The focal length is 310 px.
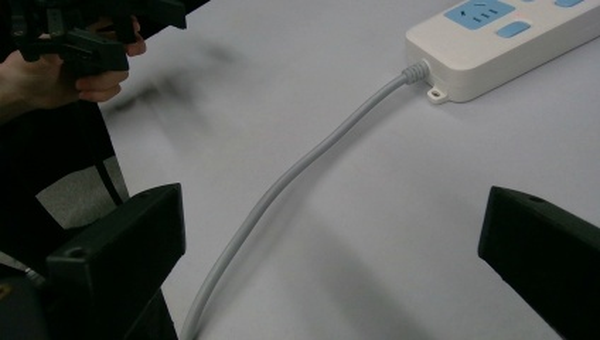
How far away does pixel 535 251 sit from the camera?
0.07 meters

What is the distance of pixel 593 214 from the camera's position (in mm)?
146

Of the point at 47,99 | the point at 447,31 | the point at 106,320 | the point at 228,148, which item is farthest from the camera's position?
the point at 47,99

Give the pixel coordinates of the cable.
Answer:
(319, 150)

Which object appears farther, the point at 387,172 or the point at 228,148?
the point at 228,148

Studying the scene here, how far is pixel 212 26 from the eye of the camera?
0.44m

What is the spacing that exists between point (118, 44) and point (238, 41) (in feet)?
0.58

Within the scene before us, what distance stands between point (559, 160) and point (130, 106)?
0.42 m

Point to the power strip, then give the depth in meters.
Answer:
[511,43], 0.191 meters

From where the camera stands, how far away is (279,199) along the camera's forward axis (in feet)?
0.71

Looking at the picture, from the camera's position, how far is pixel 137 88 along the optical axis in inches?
15.93

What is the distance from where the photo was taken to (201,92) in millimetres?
341

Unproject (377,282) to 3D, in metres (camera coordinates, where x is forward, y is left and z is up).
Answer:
(0.161, -0.041, -0.059)

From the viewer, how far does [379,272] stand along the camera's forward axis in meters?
0.16

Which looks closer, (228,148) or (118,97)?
(228,148)

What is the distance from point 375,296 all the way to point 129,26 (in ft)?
1.10

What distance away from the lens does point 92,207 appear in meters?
1.59

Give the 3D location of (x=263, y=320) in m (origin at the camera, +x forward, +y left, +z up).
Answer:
(0.169, 0.019, -0.083)

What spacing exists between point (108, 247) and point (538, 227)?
9.6 centimetres
